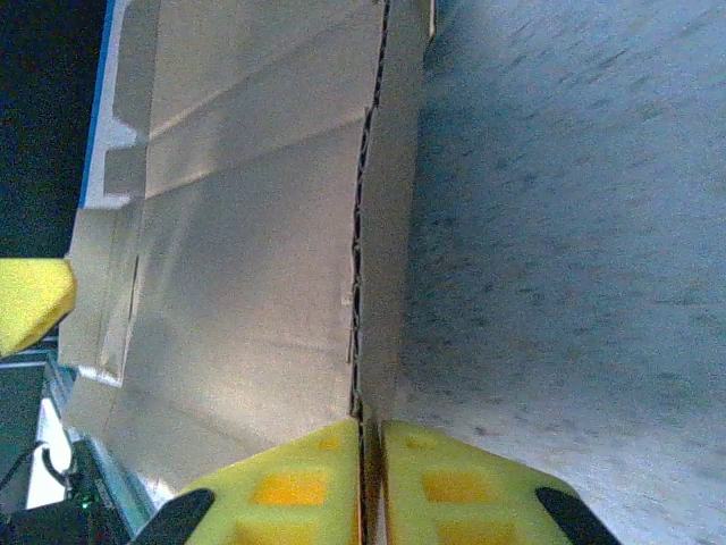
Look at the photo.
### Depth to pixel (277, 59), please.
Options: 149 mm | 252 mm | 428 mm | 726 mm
252 mm

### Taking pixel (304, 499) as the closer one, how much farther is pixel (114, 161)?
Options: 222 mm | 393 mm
393 mm

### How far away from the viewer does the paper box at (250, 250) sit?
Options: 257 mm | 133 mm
257 mm

